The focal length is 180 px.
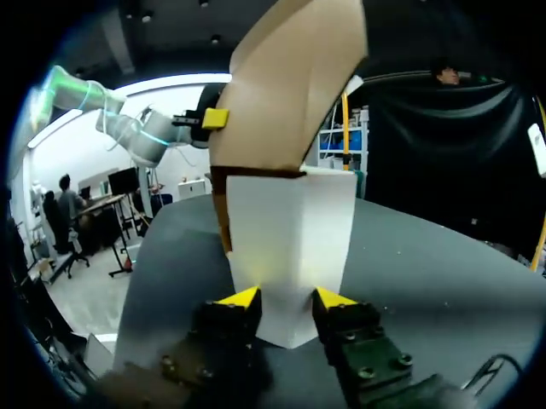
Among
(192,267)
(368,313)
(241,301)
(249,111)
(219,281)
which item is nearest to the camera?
(368,313)

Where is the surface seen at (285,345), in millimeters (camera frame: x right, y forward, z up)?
(0, 121, -105)

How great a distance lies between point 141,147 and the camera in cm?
31.6

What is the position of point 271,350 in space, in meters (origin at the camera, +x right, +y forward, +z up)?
(-0.011, 0.122, -0.113)

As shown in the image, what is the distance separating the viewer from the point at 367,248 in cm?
28.7

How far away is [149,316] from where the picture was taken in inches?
5.36

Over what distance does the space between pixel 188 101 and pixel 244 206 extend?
11.379 ft

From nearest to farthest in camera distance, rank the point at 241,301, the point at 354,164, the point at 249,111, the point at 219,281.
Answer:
the point at 241,301, the point at 249,111, the point at 219,281, the point at 354,164

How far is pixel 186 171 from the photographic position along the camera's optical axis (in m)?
2.741

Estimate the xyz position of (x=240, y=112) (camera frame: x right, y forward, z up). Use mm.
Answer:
(-39, 133, 92)

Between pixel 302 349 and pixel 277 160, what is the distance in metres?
0.147

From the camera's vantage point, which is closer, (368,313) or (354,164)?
(368,313)

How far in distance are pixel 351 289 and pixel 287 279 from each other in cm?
13.9

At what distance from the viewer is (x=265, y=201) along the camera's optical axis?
94 millimetres

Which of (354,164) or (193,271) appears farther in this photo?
(354,164)

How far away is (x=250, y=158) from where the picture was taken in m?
0.110

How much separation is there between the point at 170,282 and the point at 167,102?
134.65 inches

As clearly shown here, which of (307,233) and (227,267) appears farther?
(227,267)

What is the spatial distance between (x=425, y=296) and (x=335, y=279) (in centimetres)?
15.8

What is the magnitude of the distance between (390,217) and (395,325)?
372mm

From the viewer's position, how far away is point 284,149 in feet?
0.266

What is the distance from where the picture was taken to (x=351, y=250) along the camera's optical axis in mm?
284

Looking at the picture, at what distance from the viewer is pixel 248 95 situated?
12.0 centimetres
